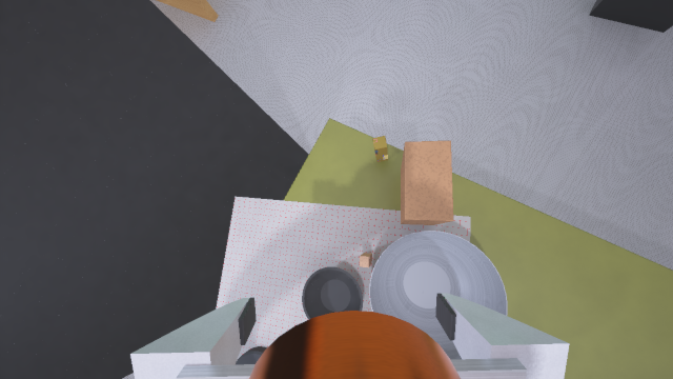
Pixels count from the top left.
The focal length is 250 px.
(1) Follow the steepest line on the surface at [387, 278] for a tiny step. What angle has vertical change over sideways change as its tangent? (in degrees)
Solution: 46
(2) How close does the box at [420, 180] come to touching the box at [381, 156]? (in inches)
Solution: 1
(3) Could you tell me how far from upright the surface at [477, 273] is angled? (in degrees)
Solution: 33
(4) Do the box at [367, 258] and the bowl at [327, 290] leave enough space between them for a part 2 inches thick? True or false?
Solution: false
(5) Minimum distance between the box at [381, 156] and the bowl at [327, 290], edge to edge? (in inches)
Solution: 7
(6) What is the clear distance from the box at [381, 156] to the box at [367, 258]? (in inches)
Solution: 6
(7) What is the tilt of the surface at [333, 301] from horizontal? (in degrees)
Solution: 0
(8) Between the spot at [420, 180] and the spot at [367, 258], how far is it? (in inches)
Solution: 6
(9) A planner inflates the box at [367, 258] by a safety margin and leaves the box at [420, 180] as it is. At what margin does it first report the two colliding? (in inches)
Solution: 3
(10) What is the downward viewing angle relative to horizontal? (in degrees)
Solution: 74
